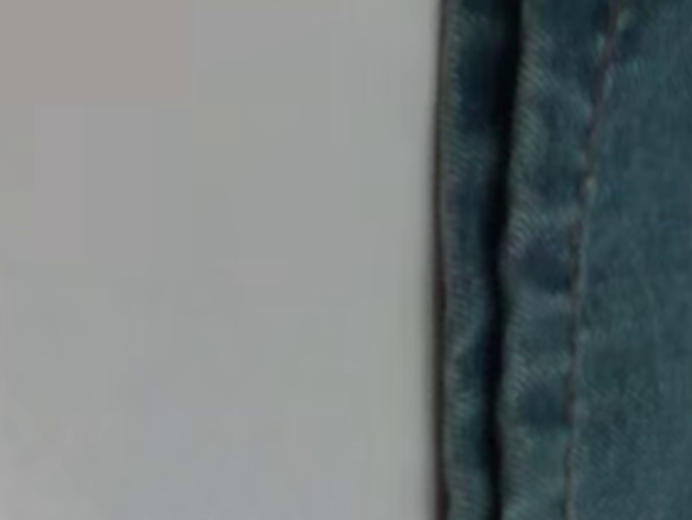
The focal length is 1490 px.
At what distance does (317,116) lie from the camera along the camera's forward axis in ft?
0.548

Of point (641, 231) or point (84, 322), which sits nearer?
point (84, 322)

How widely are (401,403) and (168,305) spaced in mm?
40

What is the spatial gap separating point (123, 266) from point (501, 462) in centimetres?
6.5

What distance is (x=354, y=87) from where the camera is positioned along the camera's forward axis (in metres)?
0.172

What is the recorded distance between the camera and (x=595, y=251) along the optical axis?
0.673 feet

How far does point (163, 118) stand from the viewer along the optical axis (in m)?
0.150

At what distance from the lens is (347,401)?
0.561 feet

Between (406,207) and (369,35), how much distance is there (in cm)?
2.0

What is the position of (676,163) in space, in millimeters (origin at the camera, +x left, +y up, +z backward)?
(-48, 14, -222)

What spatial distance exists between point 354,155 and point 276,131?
1.3cm

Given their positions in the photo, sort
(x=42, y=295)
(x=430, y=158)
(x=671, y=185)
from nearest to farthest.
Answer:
1. (x=42, y=295)
2. (x=430, y=158)
3. (x=671, y=185)

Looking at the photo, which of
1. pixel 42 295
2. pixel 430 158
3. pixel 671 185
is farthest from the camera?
pixel 671 185

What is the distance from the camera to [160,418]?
0.149m

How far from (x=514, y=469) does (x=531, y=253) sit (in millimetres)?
27

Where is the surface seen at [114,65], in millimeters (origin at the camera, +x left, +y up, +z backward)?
(22, 19, -145)

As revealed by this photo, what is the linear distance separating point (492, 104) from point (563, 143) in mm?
11

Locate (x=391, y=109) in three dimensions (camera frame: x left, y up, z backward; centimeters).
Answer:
(-0.5, 1.8, -17.7)

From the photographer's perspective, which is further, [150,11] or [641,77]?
[641,77]

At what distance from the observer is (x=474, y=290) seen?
0.610 feet

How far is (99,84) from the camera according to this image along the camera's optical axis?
0.143 m

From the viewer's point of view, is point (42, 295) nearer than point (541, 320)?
Yes

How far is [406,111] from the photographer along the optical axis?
17.9cm
